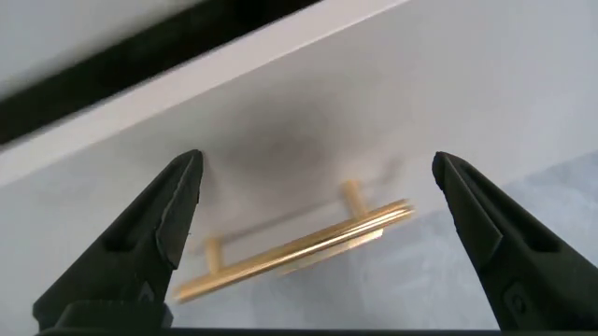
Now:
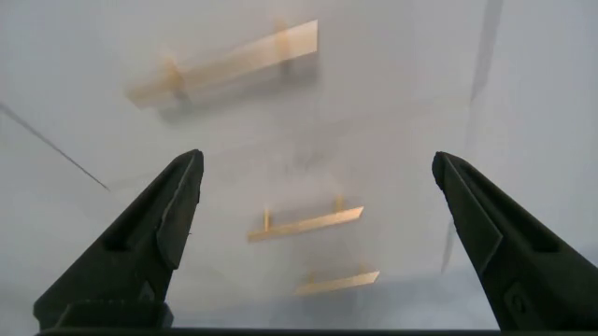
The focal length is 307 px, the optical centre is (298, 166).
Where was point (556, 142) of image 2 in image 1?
out of view
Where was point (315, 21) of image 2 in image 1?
out of view
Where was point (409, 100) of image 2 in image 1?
out of view
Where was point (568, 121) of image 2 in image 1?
out of view
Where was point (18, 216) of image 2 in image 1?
out of view
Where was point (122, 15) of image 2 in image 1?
out of view
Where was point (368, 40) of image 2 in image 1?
out of view
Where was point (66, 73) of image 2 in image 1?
out of view
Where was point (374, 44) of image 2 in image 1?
out of view
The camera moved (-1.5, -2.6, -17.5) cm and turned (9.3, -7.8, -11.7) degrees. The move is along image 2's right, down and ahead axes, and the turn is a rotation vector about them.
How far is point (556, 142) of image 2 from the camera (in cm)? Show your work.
In image 1: out of view, so can't triangulate
Depth ~ 35.2 cm
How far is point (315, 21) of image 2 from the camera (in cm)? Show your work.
In image 1: out of view, so can't triangulate
Depth ~ 23.4 cm
